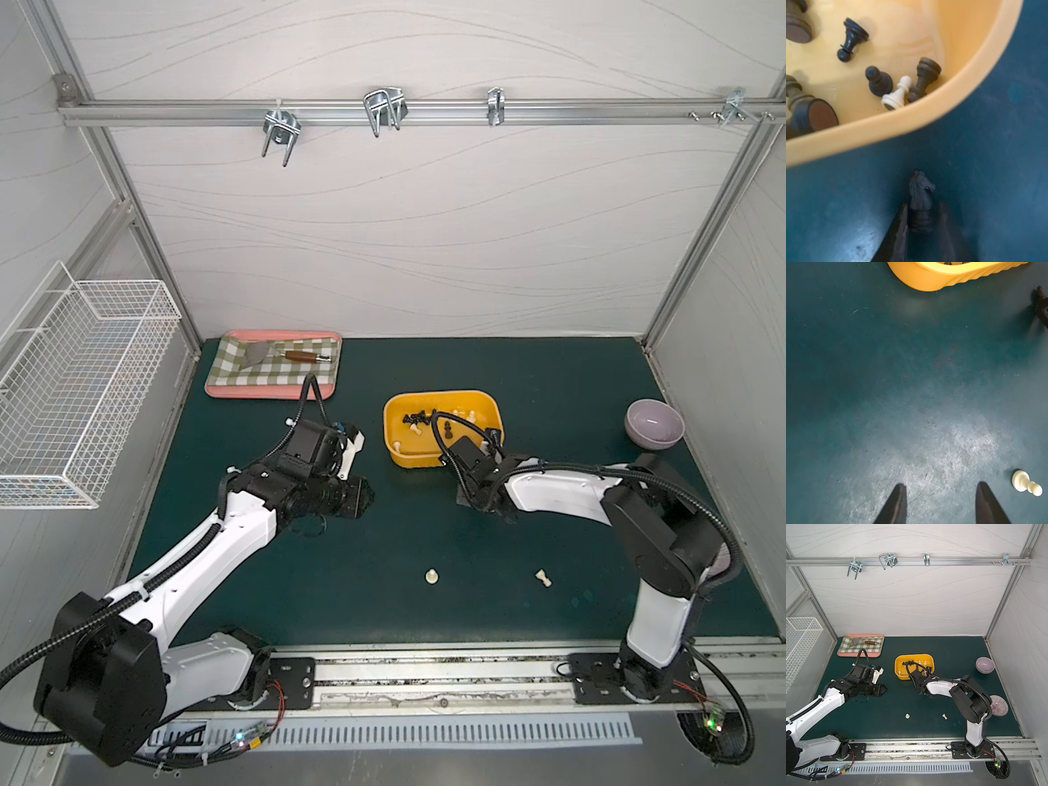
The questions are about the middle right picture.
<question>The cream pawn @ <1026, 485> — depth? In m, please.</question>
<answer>I'd say 0.225m.</answer>
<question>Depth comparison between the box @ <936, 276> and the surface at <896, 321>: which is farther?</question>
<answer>The surface at <896, 321> is more distant.</answer>
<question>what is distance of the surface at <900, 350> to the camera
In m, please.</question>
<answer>Somewhere near 0.207m.</answer>
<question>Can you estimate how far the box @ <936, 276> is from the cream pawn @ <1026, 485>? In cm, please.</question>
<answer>22.0cm or so.</answer>
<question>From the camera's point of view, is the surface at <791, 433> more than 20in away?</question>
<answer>nope</answer>
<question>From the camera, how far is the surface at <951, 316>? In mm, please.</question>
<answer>Roughly 220mm.</answer>
